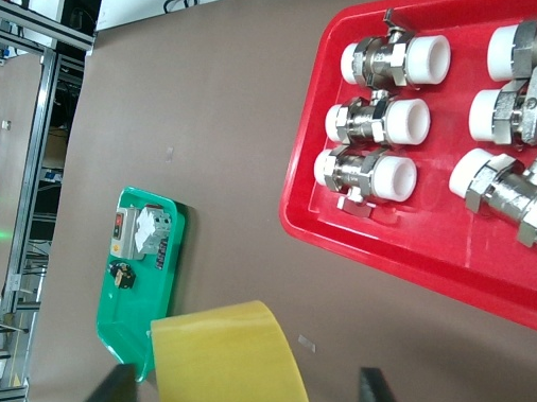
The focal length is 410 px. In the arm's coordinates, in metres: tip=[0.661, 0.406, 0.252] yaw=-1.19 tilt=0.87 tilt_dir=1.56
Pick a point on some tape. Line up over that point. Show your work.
Tape: at (238, 398)
Where the gripper would land: (251, 379)
Error right in the picture ~ 0.005 m (measured parallel to the ground, though from here the point appears left of the landing spot)
Error up in the picture ~ -0.005 m
Picture right, in the arm's axes = (cos(yaw), sin(yaw)) = (cos(-1.19), sin(-1.19)) = (0.372, -0.928)
Picture up, in the arm's axes = (-sin(yaw), cos(yaw)) = (0.928, 0.372)
Move = error right * picture right + error up * picture up = 0.005 * (0.372, -0.928) + (-0.005) * (0.928, 0.372) = (-0.003, -0.007) m
Target = tip + move = (0.661, 0.406) + (-0.003, -0.007) = (0.658, 0.399) m
Distance to move = sqrt((-0.003)**2 + (-0.007)**2) = 0.008 m
Lined up before moving (within 0.02 m)? 0.008 < 0.02, so yes
